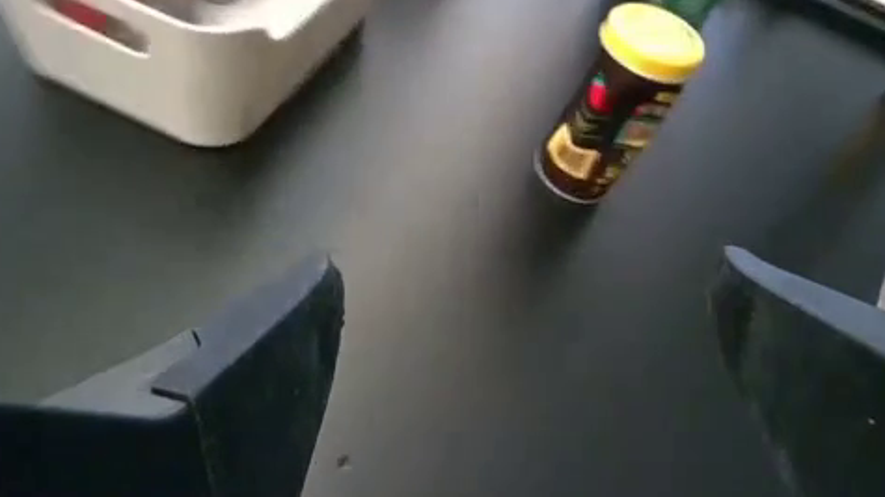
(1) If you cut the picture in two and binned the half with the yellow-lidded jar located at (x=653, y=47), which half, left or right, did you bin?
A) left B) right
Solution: B) right
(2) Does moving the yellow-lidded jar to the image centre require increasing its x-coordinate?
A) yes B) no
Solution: B) no
